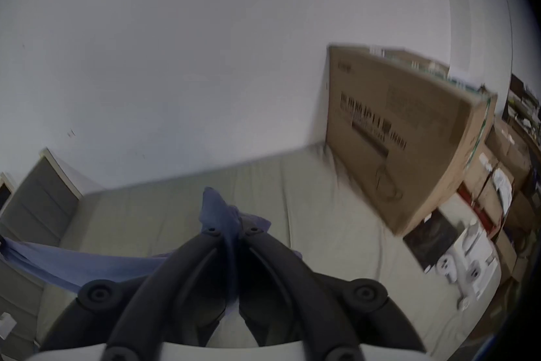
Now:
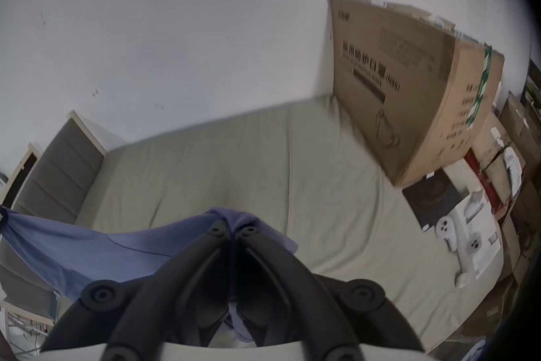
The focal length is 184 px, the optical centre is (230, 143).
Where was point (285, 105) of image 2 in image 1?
[277, 155]
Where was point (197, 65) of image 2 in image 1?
[185, 113]
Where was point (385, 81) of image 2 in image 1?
[389, 138]
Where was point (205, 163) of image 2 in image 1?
[195, 223]
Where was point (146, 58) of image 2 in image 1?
[129, 100]
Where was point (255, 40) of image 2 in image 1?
[250, 88]
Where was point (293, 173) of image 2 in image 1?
[294, 235]
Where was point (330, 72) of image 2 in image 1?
[324, 120]
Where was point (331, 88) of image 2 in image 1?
[323, 135]
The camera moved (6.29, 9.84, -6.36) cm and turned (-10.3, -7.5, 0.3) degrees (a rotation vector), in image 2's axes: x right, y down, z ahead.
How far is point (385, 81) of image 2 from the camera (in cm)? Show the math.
In image 1: (389, 138)
Lens distortion: too large to triangulate
Depth by eye ≈ 41.7 cm
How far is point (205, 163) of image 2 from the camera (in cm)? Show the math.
In image 1: (195, 223)
Lens distortion: too large to triangulate
Depth by eye ≈ 76.5 cm
